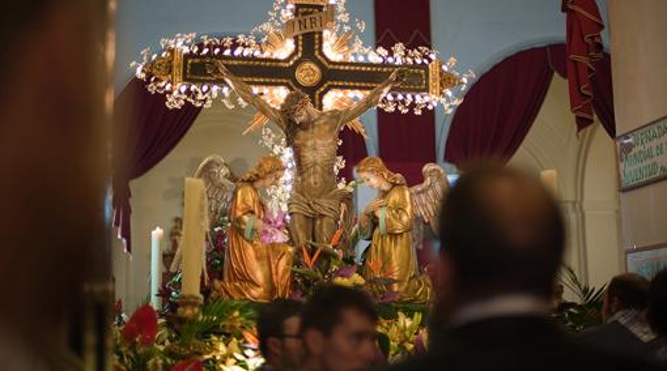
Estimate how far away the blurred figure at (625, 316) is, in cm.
286.7
